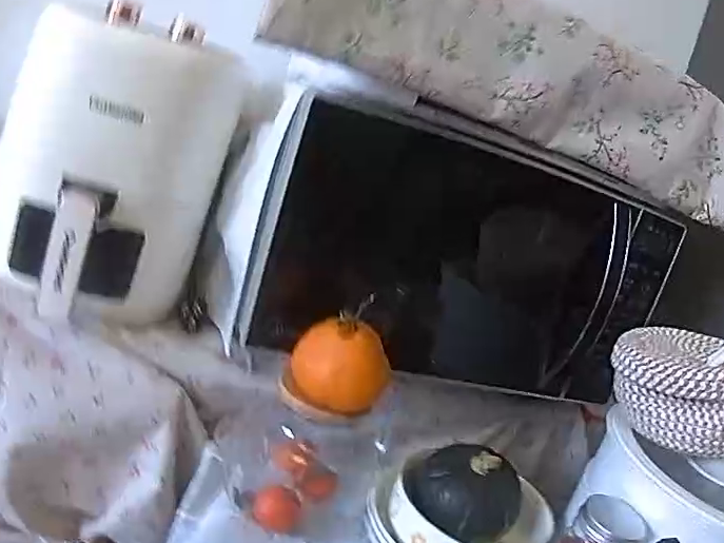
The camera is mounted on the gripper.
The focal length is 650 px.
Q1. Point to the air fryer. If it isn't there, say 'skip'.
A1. (109, 175)

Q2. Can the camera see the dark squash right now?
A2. Yes

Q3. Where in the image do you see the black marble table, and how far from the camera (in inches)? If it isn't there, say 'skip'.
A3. skip

